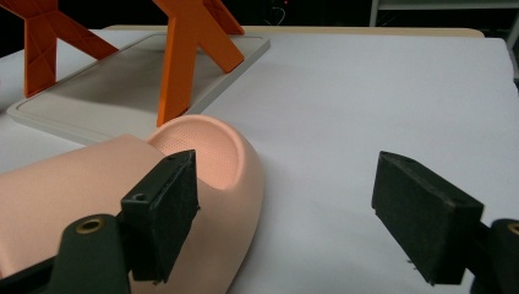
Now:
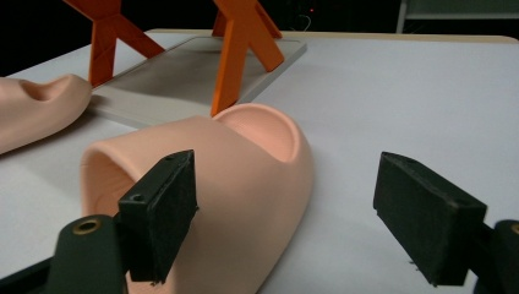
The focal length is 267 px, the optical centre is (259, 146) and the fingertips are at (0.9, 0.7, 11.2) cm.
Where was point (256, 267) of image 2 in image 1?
out of view
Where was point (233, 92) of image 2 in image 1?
[182, 98]
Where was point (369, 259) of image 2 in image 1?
out of view
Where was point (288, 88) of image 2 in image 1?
[247, 91]
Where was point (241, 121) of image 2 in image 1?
[185, 135]
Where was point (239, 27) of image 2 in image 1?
[184, 25]
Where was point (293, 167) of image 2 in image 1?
[235, 192]
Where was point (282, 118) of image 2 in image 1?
[227, 131]
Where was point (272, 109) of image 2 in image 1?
[217, 121]
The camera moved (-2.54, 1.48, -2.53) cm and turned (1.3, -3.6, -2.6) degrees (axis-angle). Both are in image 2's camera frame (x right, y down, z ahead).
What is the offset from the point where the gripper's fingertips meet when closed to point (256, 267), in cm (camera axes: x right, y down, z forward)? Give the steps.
Match in image 1: out of view, so can't triangulate
Depth by eye: about 12.9 cm
Right of the camera = (x - centre x) * depth / focal length = (256 - 259) * 12.9 / 267 = -0.1 cm
Down from the camera = (y - centre y) * depth / focal length = (267 - 146) * 12.9 / 267 = 5.8 cm
From the fingertips = (right, down, depth) - fingertips = (-0.1, 5.8, 12.9) - (0.9, 0.7, 11.2) = (-1.0, 5.1, 1.7) cm
Between the fingers? no
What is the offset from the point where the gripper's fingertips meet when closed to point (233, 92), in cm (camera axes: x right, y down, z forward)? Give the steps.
Match in image 1: (182, 98)
Lens distortion: small
Without the rotation = (182, 98) rotated by (-1.3, 3.6, 2.6) degrees = (202, 102)
Parallax in x = 202 - 233 = -31 px
Pixels from centre = 202 - 259 = -57 px
Depth = (focal length * move right - pixels from centre * move ahead) / parallax = (267 * (-2.54) - (-57) * (-2.53)) / (-31) = (-678.18 - 144.21) / (-31) = -822.39 / (-31) = 26.5 cm
Right of the camera = (x - centre x) * depth / focal length = (233 - 259) * 26.5 / 267 = -2.6 cm
Down from the camera = (y - centre y) * depth / focal length = (92 - 146) * 26.5 / 267 = -5.4 cm
From the fingertips = (right, down, depth) - fingertips = (-2.6, -5.4, 26.5) - (0.9, 0.7, 11.2) = (-3.5, -6.1, 15.3) cm
Between the fingers? no
